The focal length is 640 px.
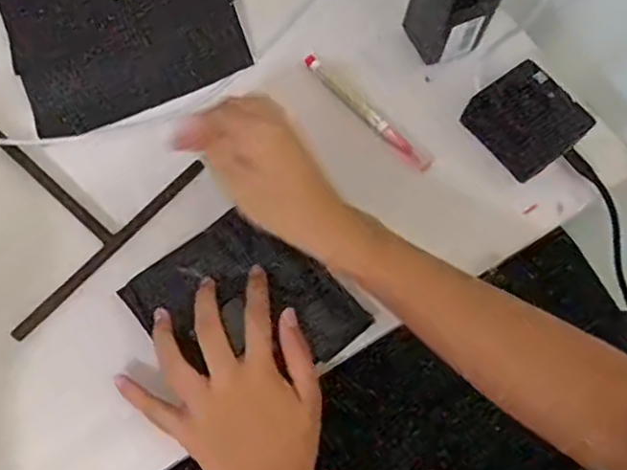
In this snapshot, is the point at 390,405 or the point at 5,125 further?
the point at 390,405

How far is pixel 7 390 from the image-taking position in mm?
427

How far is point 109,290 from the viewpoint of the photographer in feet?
1.47

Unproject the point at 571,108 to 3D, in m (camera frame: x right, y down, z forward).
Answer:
(0.201, -0.101, 0.505)

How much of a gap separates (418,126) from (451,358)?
204 mm

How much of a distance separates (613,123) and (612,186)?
224mm

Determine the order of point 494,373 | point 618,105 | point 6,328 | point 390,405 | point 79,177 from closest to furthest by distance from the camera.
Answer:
point 494,373 → point 6,328 → point 79,177 → point 390,405 → point 618,105

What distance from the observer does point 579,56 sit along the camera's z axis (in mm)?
710

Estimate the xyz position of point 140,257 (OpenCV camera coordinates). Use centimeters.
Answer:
(-12.6, 1.5, 45.9)

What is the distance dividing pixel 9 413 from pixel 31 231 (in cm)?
12.6

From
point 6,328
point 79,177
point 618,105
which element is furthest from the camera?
point 618,105

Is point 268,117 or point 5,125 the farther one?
point 5,125

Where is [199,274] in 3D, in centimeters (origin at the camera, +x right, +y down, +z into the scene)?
(-8.3, 2.7, 46.4)

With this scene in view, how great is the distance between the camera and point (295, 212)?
15.97 inches

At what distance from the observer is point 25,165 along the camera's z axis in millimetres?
482

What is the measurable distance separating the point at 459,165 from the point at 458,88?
0.07 m

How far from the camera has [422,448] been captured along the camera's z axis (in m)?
0.54

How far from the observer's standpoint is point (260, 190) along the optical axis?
40.7 centimetres

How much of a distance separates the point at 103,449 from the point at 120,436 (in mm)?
12

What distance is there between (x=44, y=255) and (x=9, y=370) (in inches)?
3.23

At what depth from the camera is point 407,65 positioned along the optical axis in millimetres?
554

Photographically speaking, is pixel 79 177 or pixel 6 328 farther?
pixel 79 177

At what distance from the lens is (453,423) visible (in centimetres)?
53.4
